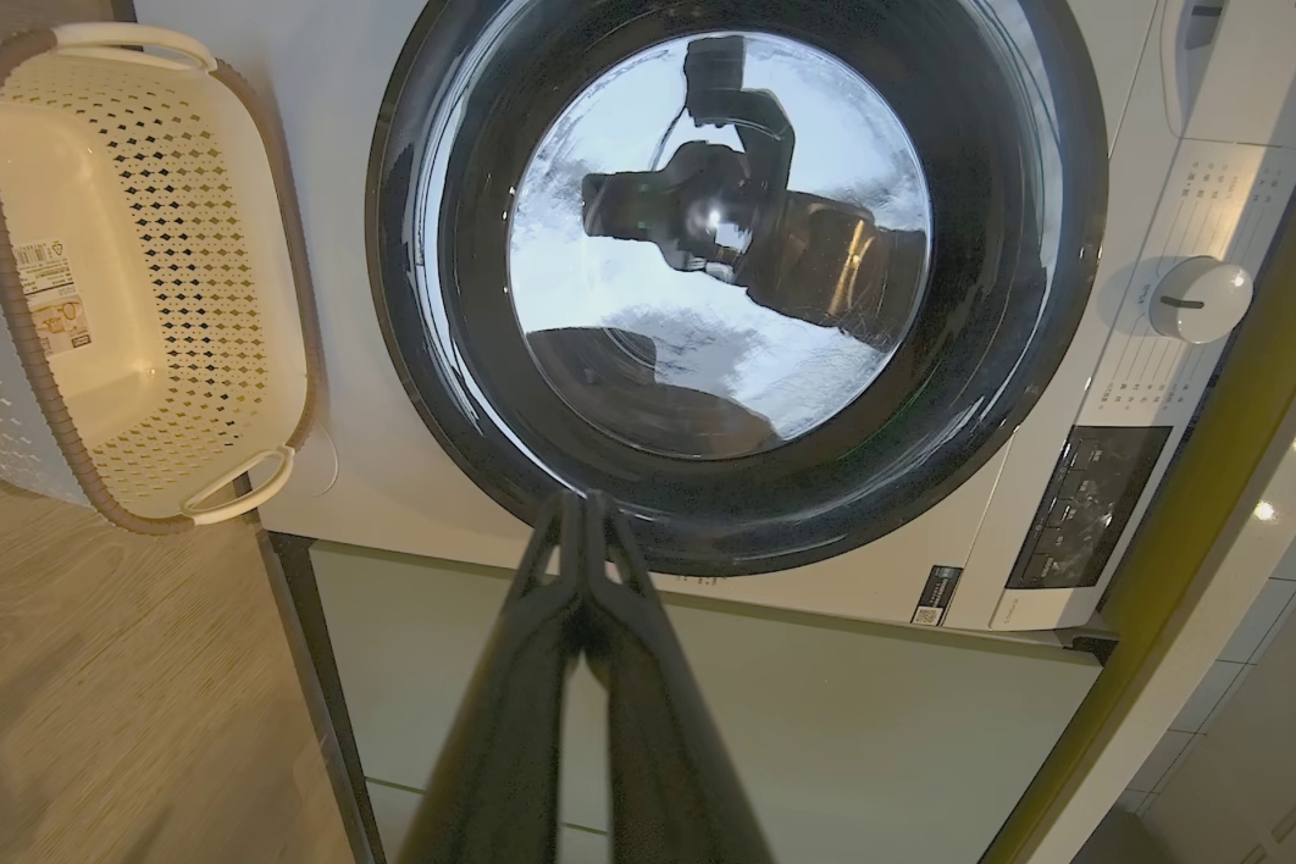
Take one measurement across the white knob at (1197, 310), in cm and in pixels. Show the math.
Real span ≈ 5.2 cm
Edges: (1188, 340), (1215, 259)
Apparent span = √((1215 − 1188)² + (340 − 259)²) = 85 px
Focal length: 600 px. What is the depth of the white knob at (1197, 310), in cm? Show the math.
Depth = focal length × real span / apparent span = 600 × 5.2 / 85 = 36.7 cm
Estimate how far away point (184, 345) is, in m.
0.512
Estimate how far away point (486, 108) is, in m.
0.408
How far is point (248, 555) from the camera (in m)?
0.667
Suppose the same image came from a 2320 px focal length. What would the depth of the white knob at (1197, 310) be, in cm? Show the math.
Depth = focal length × real span / apparent span = 2320 × 5.2 / 85 = 141.9 cm
